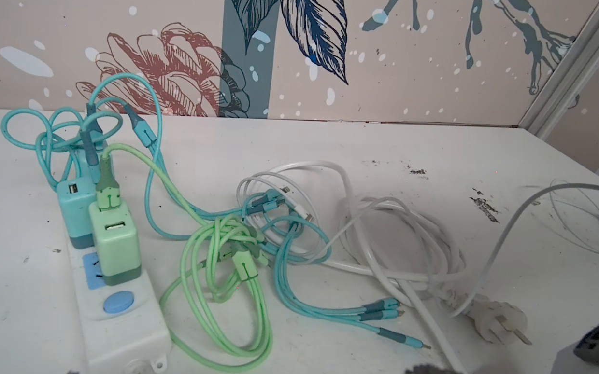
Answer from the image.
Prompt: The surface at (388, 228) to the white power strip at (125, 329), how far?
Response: about 293 mm

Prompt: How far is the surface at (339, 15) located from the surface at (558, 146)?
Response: about 525 mm

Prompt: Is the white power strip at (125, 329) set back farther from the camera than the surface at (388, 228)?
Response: no

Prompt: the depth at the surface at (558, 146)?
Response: about 761 mm

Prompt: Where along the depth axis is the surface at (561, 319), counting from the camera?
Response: about 346 mm

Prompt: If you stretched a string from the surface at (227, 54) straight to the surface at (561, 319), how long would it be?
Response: about 500 mm

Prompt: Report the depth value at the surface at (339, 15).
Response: about 549 mm

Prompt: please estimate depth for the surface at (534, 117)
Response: about 781 mm

